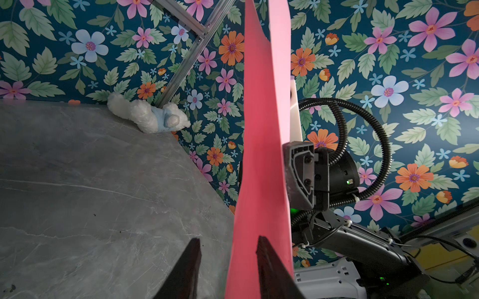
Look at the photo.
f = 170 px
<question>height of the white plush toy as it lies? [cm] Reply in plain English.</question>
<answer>It stands 14 centimeters high.</answer>
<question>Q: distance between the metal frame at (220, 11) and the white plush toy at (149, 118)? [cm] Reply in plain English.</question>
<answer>I'd say 46 centimeters.</answer>
